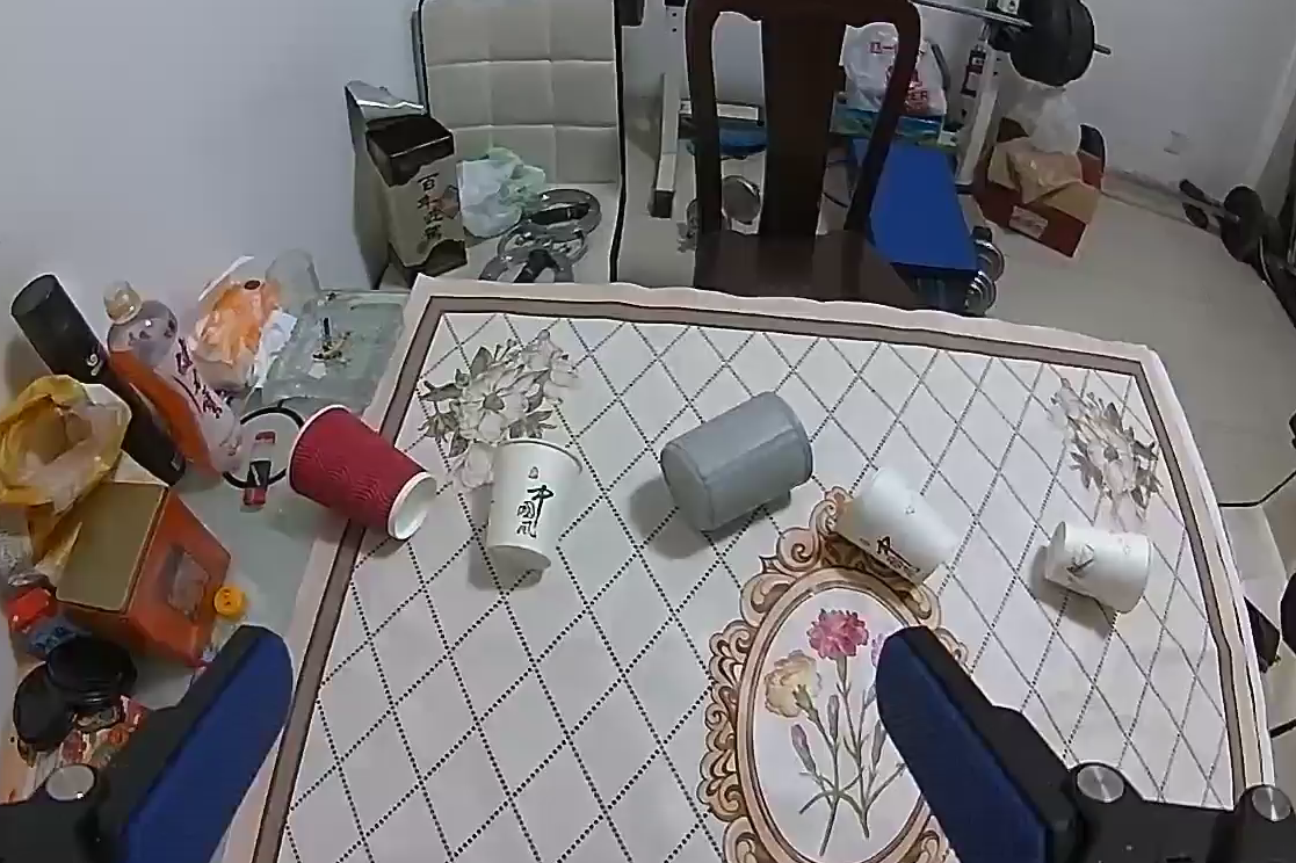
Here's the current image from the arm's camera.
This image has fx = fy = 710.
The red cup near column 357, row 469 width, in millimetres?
Best guess: 75 mm.
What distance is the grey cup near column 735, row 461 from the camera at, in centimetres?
Depth: 53.7 cm.
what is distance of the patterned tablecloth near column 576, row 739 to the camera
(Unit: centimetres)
Somewhere near 48.4 cm.
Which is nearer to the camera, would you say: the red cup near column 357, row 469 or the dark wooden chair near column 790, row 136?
Going with the red cup.
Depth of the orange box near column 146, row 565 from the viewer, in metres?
Roughly 0.465 m from the viewpoint.
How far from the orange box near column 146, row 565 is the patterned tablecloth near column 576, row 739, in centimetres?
About 35.0 cm, straight-line.
